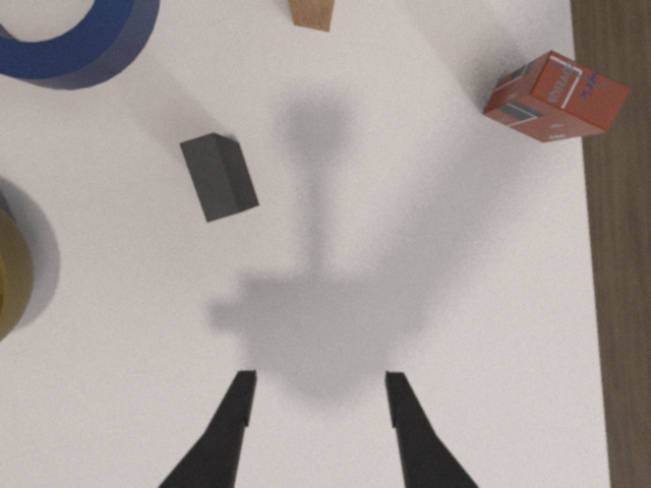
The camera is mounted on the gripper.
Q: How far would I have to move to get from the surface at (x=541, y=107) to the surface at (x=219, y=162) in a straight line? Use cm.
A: Around 14.1cm
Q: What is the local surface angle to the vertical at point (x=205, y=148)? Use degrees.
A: Around 90°
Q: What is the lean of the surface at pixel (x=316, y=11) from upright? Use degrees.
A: Around 0°
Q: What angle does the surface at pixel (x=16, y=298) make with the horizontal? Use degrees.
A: Around 86°
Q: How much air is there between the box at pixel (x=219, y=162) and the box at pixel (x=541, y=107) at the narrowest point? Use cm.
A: Around 13.1cm
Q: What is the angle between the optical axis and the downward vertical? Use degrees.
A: Around 9°
